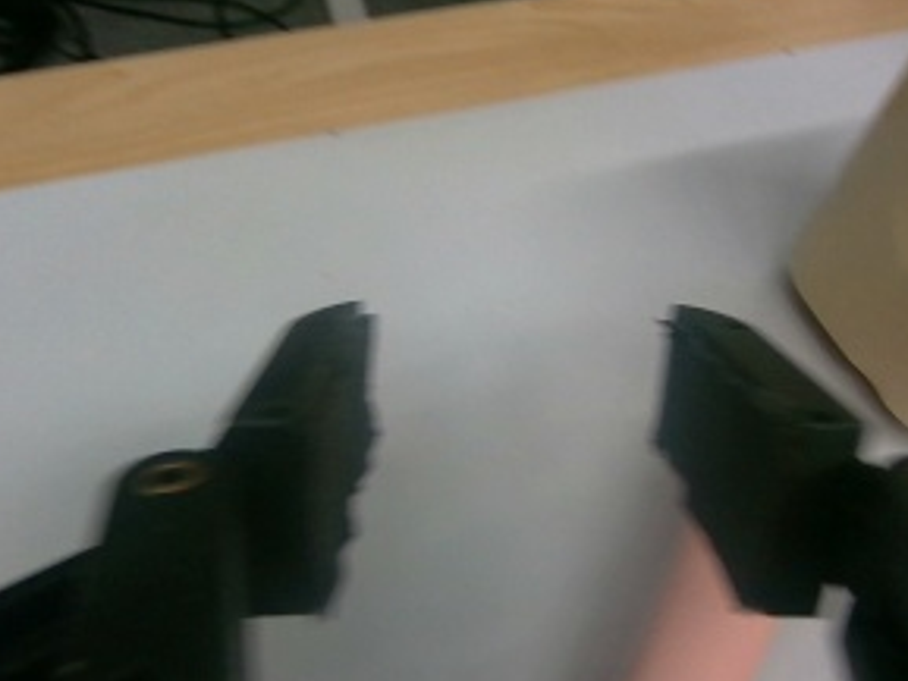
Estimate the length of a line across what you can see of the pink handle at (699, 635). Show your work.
Real size ~ 2.3 cm
Endpoints: (657, 620), (763, 659)
Size in pixels = sqrt((763 - 657)**2 + (659 - 620)**2) = 113 px
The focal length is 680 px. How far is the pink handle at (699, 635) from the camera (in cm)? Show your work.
Depth = focal length * real size / size in pixels = 680 * 2.3 / 113 = 13.8 cm
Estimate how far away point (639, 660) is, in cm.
14.1
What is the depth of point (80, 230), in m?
0.227
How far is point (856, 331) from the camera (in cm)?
19.3
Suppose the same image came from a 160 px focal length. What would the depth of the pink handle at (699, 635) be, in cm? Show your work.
Depth = focal length * real size / size in pixels = 160 * 2.3 / 113 = 3.3 cm
